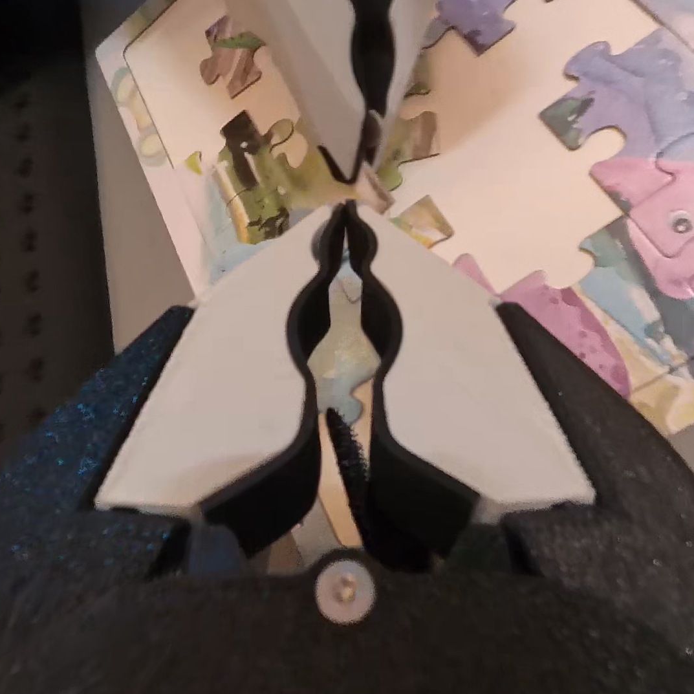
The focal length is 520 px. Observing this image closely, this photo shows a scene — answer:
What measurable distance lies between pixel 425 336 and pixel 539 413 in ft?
0.072

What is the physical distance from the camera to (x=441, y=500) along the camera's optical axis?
0.072 metres

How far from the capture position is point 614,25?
162 mm

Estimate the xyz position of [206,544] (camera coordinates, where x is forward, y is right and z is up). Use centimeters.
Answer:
(6.4, -1.6, -2.1)

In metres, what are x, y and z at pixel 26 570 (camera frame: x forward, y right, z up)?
(0.063, -0.035, -0.023)

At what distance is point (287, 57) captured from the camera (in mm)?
131

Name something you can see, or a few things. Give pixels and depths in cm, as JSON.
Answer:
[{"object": "puzzle tray", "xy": [491, 175], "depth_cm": 17.9}, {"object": "black perforated chair", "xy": [1, 209], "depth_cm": 26.1}]

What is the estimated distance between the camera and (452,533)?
0.074 meters

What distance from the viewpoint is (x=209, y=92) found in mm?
237

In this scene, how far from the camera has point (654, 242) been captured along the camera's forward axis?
0.157 meters

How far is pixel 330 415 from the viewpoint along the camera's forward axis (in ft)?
0.657

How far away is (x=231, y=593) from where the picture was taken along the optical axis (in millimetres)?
57
